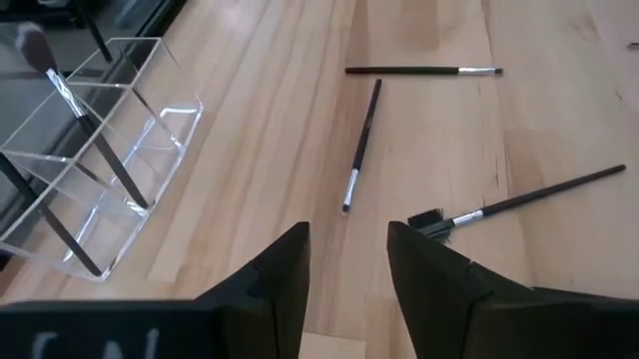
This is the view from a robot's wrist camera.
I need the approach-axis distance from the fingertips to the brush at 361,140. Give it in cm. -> 16.6 centimetres
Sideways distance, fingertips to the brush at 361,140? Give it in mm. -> 22 millimetres right
